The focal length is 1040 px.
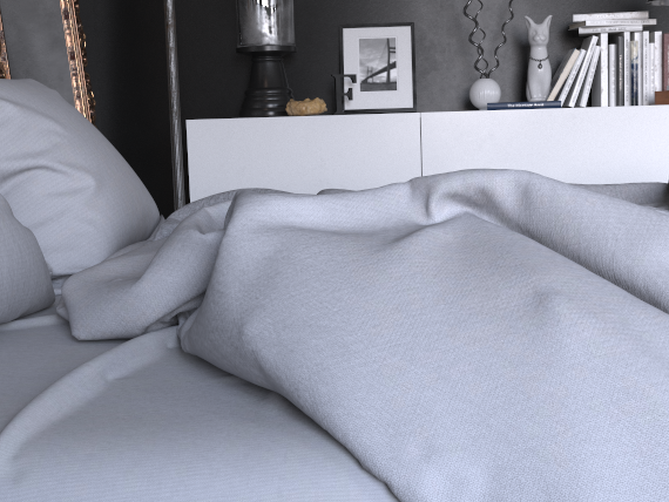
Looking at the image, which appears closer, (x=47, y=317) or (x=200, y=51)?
(x=47, y=317)

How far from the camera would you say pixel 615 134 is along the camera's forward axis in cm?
403

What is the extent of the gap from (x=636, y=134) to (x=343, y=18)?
144 centimetres

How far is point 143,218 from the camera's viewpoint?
2239mm

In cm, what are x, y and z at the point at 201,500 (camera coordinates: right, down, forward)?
(-12, 23, 98)

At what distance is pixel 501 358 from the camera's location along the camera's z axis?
1.01 m

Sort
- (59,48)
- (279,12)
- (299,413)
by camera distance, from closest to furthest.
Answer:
1. (299,413)
2. (59,48)
3. (279,12)

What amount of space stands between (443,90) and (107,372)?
3.62m

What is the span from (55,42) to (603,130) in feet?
6.93

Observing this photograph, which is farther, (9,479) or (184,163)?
(184,163)

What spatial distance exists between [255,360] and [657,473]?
1.38 ft

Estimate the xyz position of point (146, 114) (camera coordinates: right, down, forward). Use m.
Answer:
(-0.86, -0.63, 4.79)

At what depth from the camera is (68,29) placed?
4.05 metres

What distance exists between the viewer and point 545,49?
4.33 metres

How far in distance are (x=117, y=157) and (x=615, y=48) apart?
2717mm

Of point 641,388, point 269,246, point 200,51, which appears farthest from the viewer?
point 200,51

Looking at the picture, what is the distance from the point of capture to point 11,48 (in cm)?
343

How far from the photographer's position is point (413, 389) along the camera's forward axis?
995mm

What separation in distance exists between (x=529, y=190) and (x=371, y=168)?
285 cm

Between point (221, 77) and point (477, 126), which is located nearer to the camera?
point (477, 126)

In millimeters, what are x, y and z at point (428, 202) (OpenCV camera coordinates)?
(121, -63, 1330)

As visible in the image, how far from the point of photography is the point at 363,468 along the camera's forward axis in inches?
38.6

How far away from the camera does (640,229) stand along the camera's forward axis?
45.7 inches
